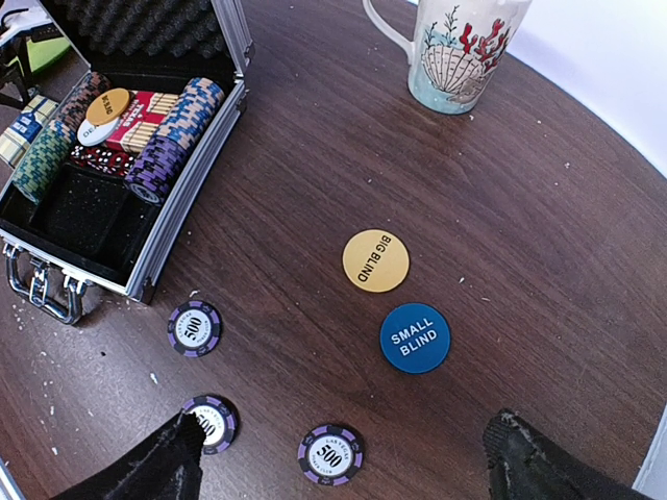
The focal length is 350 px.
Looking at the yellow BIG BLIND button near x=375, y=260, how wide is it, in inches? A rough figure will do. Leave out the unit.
2
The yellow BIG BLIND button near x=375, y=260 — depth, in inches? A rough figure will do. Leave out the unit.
10
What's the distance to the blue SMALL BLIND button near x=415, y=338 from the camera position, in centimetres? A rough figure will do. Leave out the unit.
23
